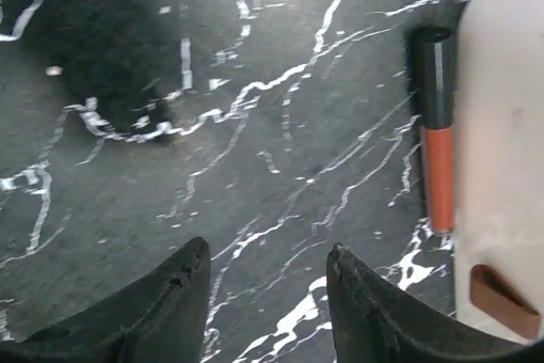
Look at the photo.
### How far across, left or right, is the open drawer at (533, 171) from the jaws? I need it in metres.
0.095 to the right

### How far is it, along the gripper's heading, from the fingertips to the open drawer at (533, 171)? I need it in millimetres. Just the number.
29

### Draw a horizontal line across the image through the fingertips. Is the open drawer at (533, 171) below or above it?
above

